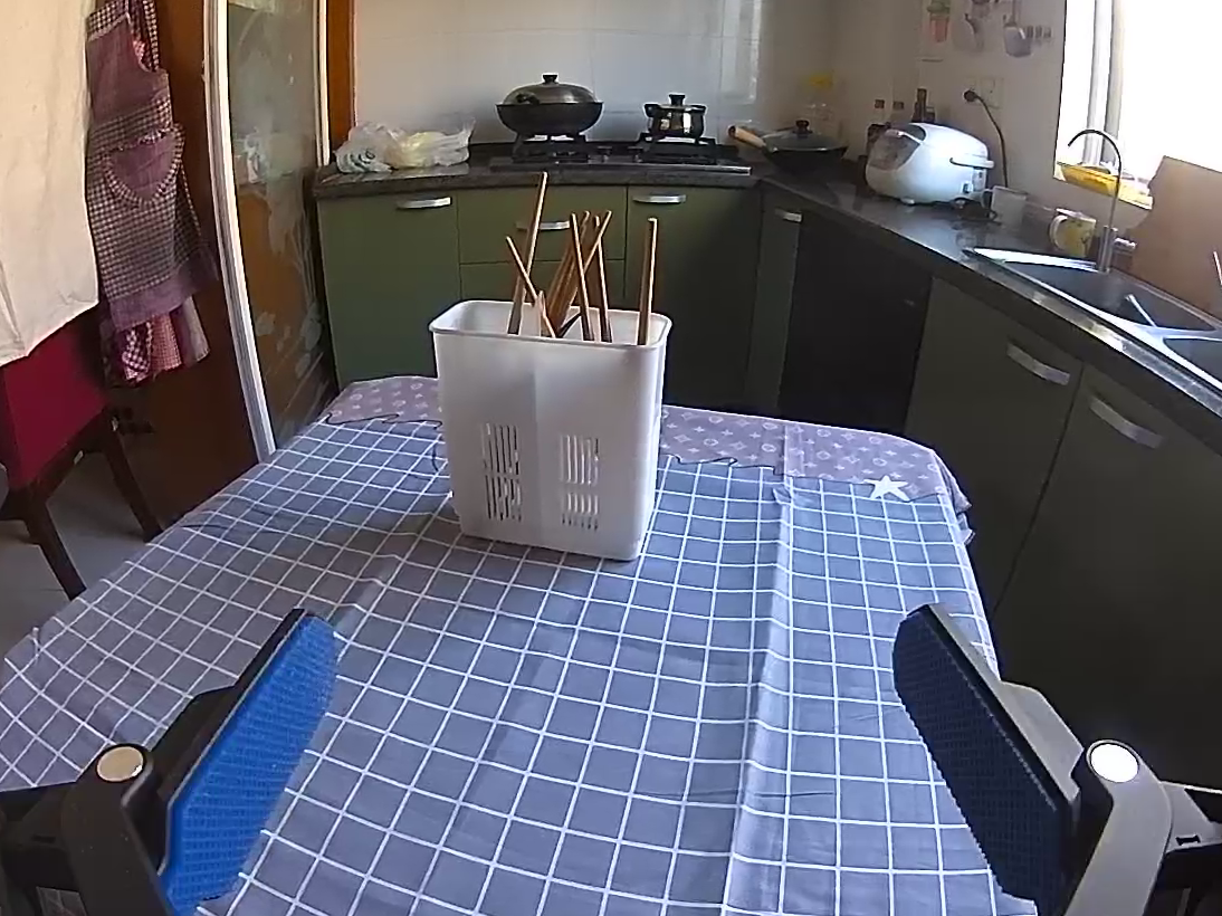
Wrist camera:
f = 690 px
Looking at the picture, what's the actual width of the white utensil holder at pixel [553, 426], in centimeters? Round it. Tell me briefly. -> The white utensil holder at pixel [553, 426] measures 14 cm across.
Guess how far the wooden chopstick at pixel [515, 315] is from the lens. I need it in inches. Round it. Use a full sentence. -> The wooden chopstick at pixel [515, 315] sits 18 in from the camera.
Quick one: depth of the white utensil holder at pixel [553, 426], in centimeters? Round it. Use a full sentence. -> From where the picture was taken, the white utensil holder at pixel [553, 426] is about 42 cm away.
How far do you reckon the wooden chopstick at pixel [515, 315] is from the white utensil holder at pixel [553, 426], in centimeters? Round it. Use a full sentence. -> The distance of the wooden chopstick at pixel [515, 315] from the white utensil holder at pixel [553, 426] is about 8 cm.
